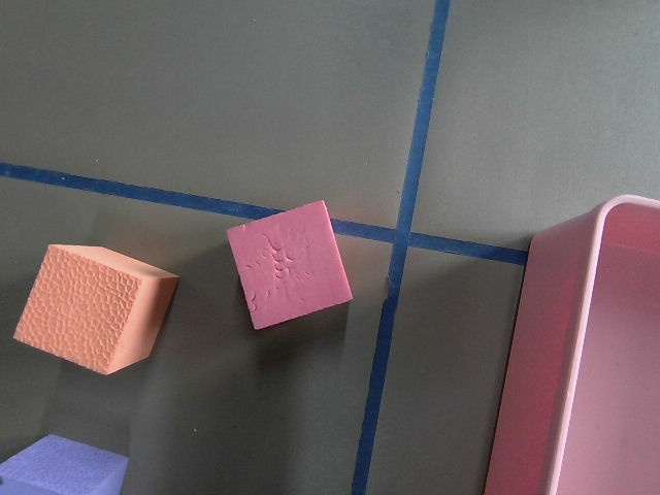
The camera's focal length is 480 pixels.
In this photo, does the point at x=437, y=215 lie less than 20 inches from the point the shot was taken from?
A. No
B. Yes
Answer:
B
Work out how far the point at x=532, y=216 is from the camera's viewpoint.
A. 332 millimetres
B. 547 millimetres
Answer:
A
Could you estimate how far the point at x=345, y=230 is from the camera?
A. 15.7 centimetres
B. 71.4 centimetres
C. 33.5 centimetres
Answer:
C
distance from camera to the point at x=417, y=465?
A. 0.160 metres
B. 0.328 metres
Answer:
B
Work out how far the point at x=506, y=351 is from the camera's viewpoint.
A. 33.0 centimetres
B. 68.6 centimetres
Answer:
A
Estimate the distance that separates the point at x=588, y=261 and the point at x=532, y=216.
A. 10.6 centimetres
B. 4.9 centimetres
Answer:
A
